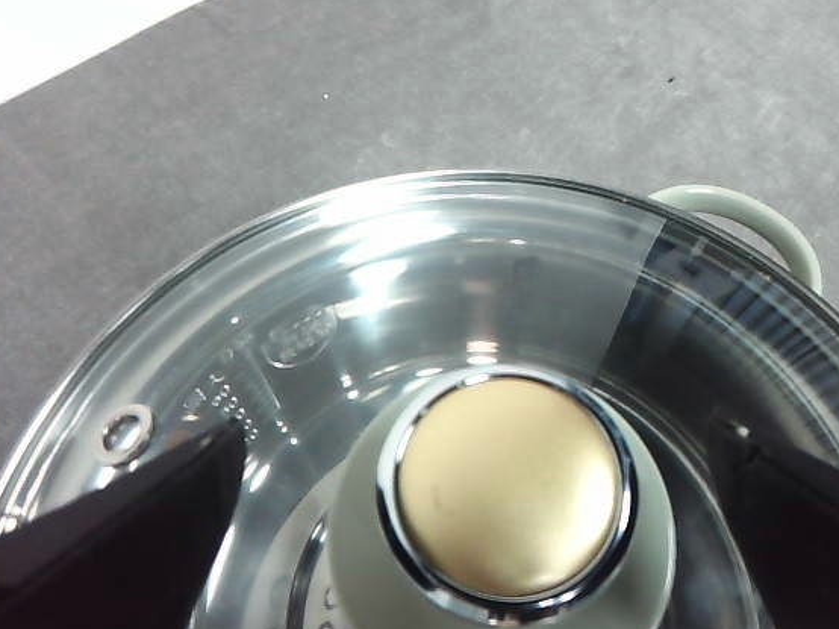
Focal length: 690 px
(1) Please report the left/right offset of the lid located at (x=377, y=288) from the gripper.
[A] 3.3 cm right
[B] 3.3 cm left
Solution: [B] 3.3 cm left
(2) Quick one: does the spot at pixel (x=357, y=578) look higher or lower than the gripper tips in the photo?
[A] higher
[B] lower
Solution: [B] lower
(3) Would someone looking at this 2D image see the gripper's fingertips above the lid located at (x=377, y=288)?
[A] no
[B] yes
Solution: [A] no
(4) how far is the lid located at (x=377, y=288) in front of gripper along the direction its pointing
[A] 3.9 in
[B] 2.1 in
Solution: [A] 3.9 in
